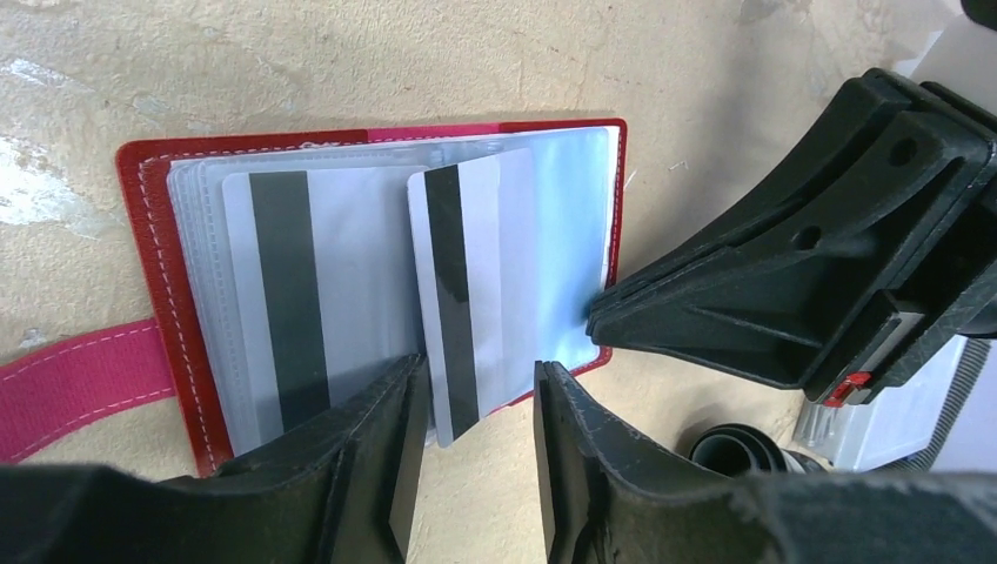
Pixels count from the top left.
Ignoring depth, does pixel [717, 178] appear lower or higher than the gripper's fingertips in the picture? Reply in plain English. In the picture, pixel [717, 178] appears higher than the gripper's fingertips.
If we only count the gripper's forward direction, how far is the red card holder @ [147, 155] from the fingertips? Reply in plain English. Still 1.6 cm.
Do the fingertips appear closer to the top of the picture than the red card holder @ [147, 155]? No.
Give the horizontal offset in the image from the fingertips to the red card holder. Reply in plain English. For the red card holder: 7.2 cm left.
